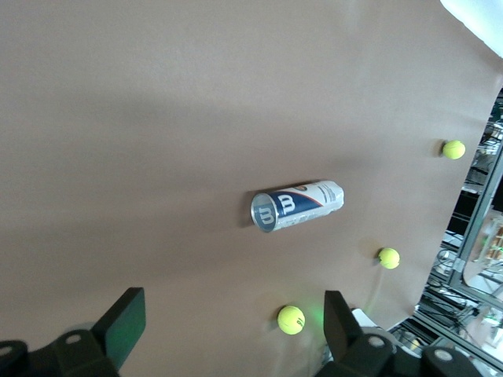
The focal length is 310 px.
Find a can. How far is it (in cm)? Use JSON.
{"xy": [287, 207], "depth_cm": 55.9}
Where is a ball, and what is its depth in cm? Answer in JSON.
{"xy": [291, 316], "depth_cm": 75.9}
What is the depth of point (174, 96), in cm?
43.7
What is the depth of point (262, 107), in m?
0.541
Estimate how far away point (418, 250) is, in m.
1.291
